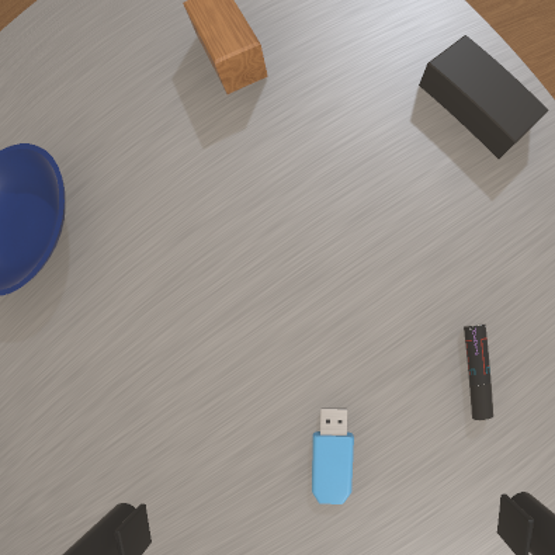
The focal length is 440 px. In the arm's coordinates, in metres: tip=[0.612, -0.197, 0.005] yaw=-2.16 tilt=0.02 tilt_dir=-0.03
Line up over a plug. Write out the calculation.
Plug: pixel (332, 457)
Going straight down, the gripper lands at: (323, 459)
Gap right in the image ≈ 0.004 m
Gap up in the image ≈ 0.001 m
Image right, in the arm's axes = (cos(yaw), sin(yaw)) = (cos(-2.16), sin(-2.16)) = (-0.556, -0.831)
Image up, in the arm's axes = (-sin(yaw), cos(yaw)) = (0.831, -0.556)
Move = gap right × image right + gap up × image up = 0.004 × (-0.556, -0.831) + 0.001 × (0.831, -0.556) = (-0.001, -0.004) m
Goal = tip + move = (0.612, -0.197) + (-0.001, -0.004) = (0.611, -0.201) m
Distance to move = √((-0.001)² + (-0.004)²) = 0.004 m
Lined up before the move (within 0.02 m)? 0.004 < 0.02, so yes
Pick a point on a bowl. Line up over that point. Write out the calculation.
Bowl: pixel (9, 219)
Going straight down, the gripper lands at: (323, 459)
Gap right in the image ≈ -0.171 m
Gap up in the image ≈ 0.125 m
Image right, in the arm's axes = (cos(yaw), sin(yaw)) = (cos(-2.16), sin(-2.16)) = (-0.556, -0.831)
Image up, in the arm's axes = (-sin(yaw), cos(yaw)) = (0.831, -0.556)
Move = gap right × image right + gap up × image up = -0.171 × (-0.556, -0.831) + 0.125 × (0.831, -0.556) = (0.199, 0.073) m
Goal = tip + move = (0.612, -0.197) + (0.199, 0.073) = (0.811, -0.124) m
Distance to move = √(0.199² + 0.073²) = 0.212 m
Lined up before the move (within 0.02 m)? 0.212 ≥ 0.02, so no
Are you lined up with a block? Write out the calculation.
Block: pixel (482, 96)
Going straight down, the gripper lands at: (323, 459)
Gap right in the image ≈ 0.080 m
Gap up in the image ≈ 0.165 m
Image right, in the arm's axes = (cos(yaw), sin(yaw)) = (cos(-2.16), sin(-2.16)) = (-0.556, -0.831)
Image up, in the arm's axes = (-sin(yaw), cos(yaw)) = (0.831, -0.556)
Move = gap right × image right + gap up × image up = 0.080 × (-0.556, -0.831) + 0.165 × (0.831, -0.556) = (0.093, -0.158) m
Goal = tip + move = (0.612, -0.197) + (0.093, -0.158) = (0.705, -0.355) m
Distance to move = √(0.093² + (-0.158)²) = 0.183 m
Lined up (within 0.02 m)? 0.183 ≥ 0.02, so no
